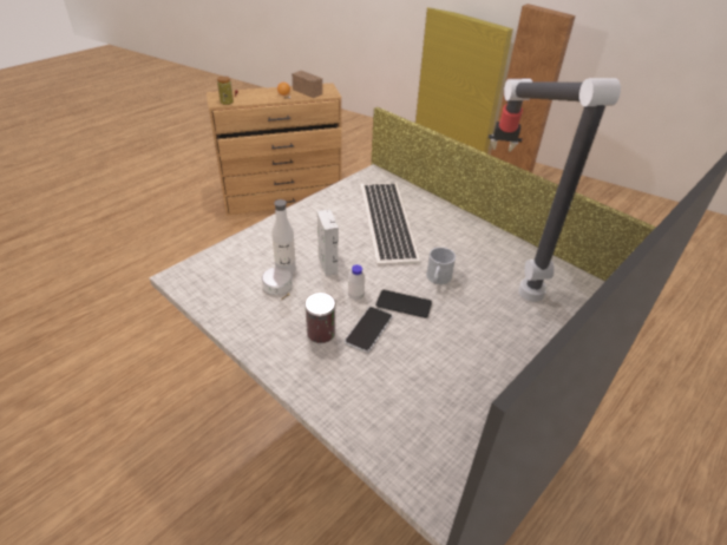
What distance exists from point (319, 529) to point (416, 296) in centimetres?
85.1

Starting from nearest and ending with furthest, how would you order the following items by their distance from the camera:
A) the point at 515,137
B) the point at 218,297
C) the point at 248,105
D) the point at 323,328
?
1. the point at 323,328
2. the point at 218,297
3. the point at 515,137
4. the point at 248,105

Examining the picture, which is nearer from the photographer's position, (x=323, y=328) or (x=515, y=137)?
(x=323, y=328)

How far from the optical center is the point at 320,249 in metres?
1.550

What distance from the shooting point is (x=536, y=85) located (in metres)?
1.349

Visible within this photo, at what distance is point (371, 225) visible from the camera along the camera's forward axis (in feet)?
5.618

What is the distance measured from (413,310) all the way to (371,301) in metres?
0.121

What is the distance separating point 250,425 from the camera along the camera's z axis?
200.7cm

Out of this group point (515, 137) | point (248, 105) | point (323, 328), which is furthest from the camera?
point (248, 105)

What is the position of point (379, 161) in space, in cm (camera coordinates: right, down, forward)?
(6.0, -41.7, 200.1)

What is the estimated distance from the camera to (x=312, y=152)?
288.6cm

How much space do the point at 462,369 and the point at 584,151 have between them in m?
0.577

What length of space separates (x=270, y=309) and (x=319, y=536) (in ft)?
2.623

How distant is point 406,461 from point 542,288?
0.650 m

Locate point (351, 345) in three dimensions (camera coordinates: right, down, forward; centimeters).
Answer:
(-3.1, 18.2, 134.1)

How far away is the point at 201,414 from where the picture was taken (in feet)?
6.675

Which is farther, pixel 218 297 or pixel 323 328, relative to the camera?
pixel 218 297

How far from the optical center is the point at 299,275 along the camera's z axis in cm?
154.3

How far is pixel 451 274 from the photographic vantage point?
1526 millimetres

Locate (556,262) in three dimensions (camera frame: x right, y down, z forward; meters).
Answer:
(0.586, -0.030, 1.626)

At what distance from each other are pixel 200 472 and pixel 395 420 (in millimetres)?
996

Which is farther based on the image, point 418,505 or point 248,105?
point 248,105

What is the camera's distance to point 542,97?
132.8cm
